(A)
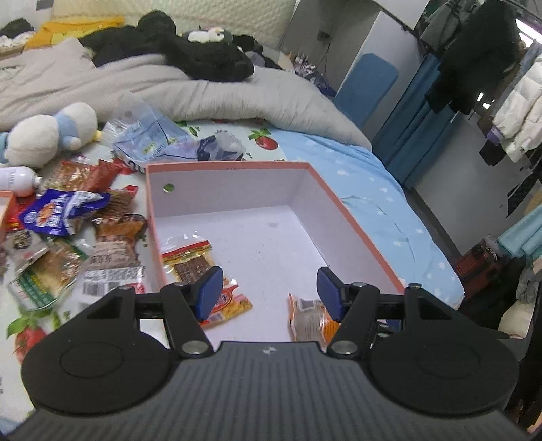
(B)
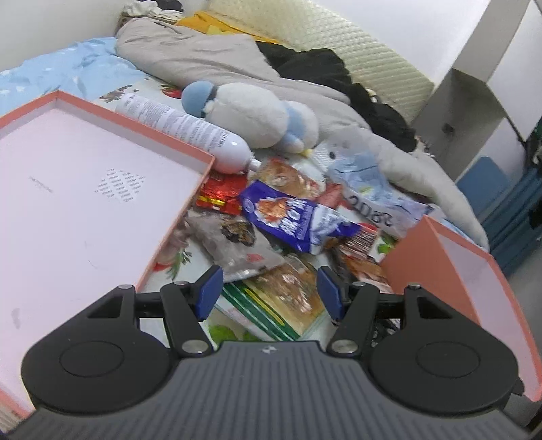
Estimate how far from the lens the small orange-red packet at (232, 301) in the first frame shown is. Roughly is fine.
36cm.
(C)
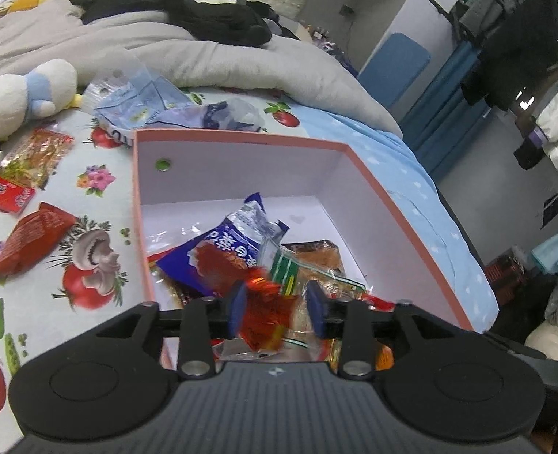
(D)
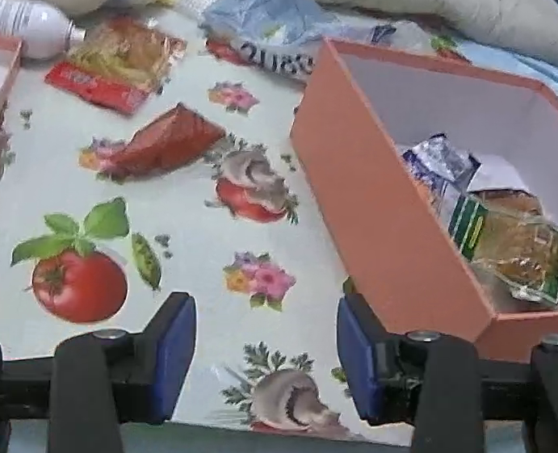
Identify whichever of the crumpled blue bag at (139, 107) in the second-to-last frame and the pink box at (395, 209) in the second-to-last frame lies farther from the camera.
The crumpled blue bag.
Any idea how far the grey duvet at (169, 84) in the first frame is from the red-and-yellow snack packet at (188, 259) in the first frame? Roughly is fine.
51cm.
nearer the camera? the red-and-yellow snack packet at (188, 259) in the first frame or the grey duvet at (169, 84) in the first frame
The red-and-yellow snack packet.
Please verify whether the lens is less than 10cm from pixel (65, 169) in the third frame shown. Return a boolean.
False
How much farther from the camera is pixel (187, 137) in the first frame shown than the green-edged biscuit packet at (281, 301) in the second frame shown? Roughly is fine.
30cm.
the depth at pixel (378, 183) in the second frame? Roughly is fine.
51cm.
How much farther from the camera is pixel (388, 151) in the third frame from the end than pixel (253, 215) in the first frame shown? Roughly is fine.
15cm.
